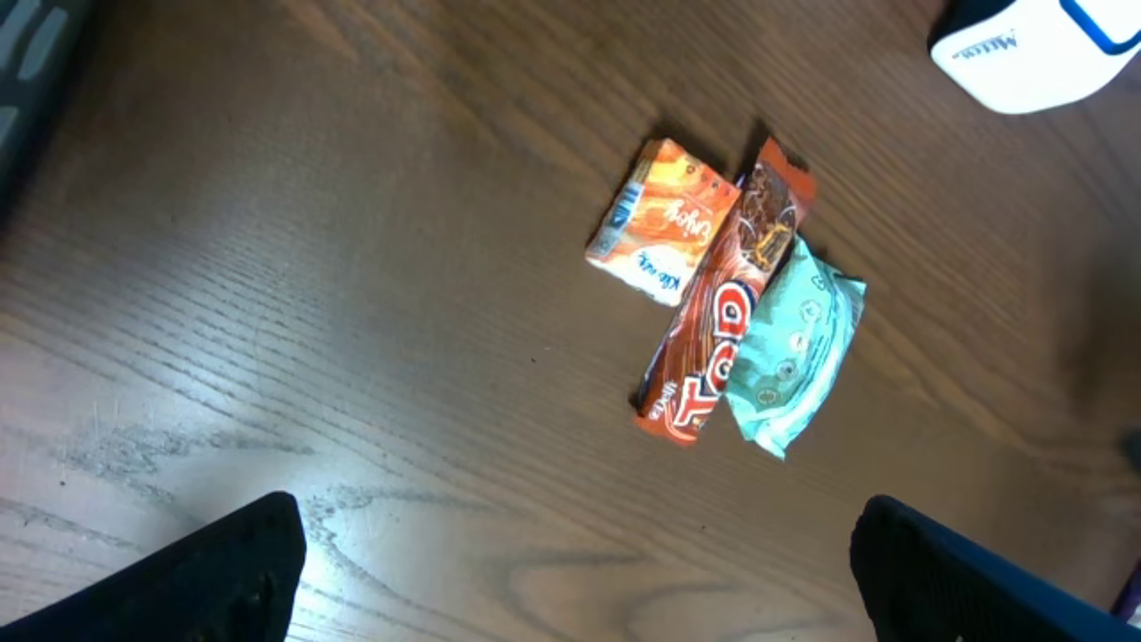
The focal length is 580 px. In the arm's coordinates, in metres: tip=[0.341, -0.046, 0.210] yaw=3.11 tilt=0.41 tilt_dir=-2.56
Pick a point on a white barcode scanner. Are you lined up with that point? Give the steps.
White barcode scanner: pixel (1031, 52)
Going straight down, the gripper lands at: (427, 298)
Offset right in the image ≈ 0.319 m
Offset up in the image ≈ 0.131 m
Image right, in the arm's axes = (cos(yaw), sin(yaw)) = (cos(3.11), sin(3.11)) = (-1.000, 0.032)
Image up, in the arm's axes = (-sin(yaw), cos(yaw)) = (-0.032, -1.000)
Move = offset right × image right + offset up × image up = 0.319 × (-1.000, 0.032) + 0.131 × (-0.032, -1.000) = (-0.323, -0.121) m
Goal = tip + move = (0.341, -0.046) + (-0.323, -0.121) = (0.018, -0.167) m
Length of the move = √((-0.323)² + (-0.121)²) = 0.345 m
Lined up (within 0.02 m)? 0.345 ≥ 0.02, so no
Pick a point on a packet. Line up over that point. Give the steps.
Packet: pixel (687, 375)
Going straight down, the gripper lands at: (427, 298)
Offset right in the image ≈ 0.141 m
Offset up in the image ≈ -0.049 m
Image right, in the arm's axes = (cos(yaw), sin(yaw)) = (cos(3.11), sin(3.11)) = (-1.000, 0.032)
Image up, in the arm's axes = (-sin(yaw), cos(yaw)) = (-0.032, -1.000)
Move = offset right × image right + offset up × image up = 0.141 × (-1.000, 0.032) + (-0.049) × (-0.032, -1.000) = (-0.139, 0.054) m
Goal = tip + move = (0.341, -0.046) + (-0.139, 0.054) = (0.202, 0.008) m
Length of the move = √((-0.139)² + 0.054²) = 0.149 m
Lined up already (within 0.02 m)? 0.149 ≥ 0.02, so no
